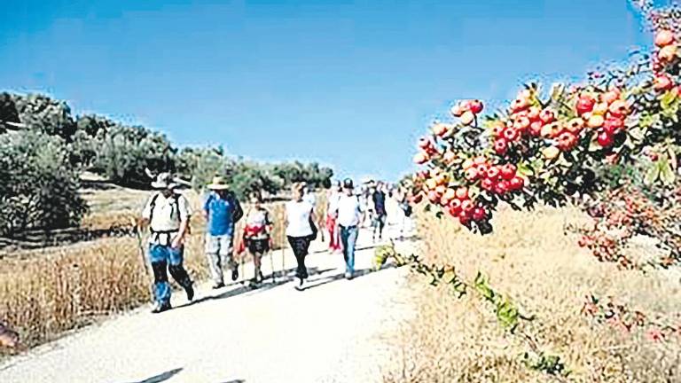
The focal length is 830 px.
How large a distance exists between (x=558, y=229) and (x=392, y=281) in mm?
5962

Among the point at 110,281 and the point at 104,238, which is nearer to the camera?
the point at 110,281

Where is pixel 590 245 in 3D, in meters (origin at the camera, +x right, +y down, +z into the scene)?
(2.19, 0.47, 7.25)

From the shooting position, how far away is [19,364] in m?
7.94

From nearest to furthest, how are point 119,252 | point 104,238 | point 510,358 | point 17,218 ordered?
1. point 510,358
2. point 119,252
3. point 104,238
4. point 17,218

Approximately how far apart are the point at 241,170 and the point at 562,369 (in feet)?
182

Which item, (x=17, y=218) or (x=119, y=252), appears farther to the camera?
(x=17, y=218)

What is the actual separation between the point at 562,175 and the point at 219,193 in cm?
1020

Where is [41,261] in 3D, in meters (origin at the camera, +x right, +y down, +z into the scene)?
(-4.32, 1.01, 11.97)

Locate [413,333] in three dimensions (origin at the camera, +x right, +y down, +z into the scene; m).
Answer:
(0.69, 1.34, 7.80)

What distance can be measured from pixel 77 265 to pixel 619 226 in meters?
7.27

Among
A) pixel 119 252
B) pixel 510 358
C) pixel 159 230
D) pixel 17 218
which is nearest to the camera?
pixel 510 358

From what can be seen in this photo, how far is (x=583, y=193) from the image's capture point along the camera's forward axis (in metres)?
2.63

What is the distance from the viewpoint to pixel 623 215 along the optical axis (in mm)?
6641

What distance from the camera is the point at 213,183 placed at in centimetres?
1259

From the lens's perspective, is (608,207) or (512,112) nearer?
(512,112)

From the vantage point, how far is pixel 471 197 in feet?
8.48

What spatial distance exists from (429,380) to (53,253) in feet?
36.8

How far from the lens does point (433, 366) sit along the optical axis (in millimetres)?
6285

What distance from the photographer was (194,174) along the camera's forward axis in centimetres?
5834

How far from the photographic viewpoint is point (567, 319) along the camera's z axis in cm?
771

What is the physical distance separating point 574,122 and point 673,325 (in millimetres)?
5806

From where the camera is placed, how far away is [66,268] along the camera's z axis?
10.9 metres
